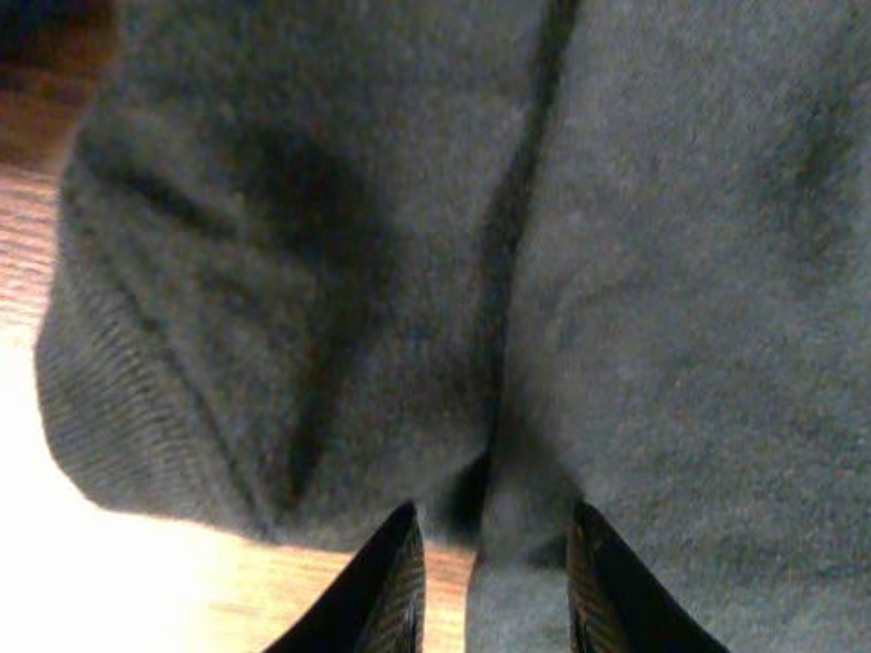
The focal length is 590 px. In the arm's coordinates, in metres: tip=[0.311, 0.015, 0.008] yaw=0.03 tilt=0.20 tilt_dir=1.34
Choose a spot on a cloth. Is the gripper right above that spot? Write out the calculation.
Cloth: pixel (512, 256)
Going straight down, the gripper lands at: (492, 500)
Gap right in the image ~ 0.002 m
Gap up in the image ~ 0.044 m
Image right, in the arm's axes = (cos(yaw), sin(yaw)) = (cos(0.03), sin(0.03)) = (1.000, 0.030)
Image up, in the arm's axes = (-sin(yaw), cos(yaw)) = (-0.030, 1.000)
Move = gap right * image right + gap up * image up = 0.002 * (1.000, 0.030) + 0.044 * (-0.030, 1.000) = (0.001, 0.044) m
Goal = tip + move = (0.311, 0.015) + (0.001, 0.044) = (0.312, 0.059) m
Distance to move = sqrt(0.001**2 + 0.044**2) = 0.044 m
Lined up (within 0.02 m)? 0.044 >= 0.02, so no
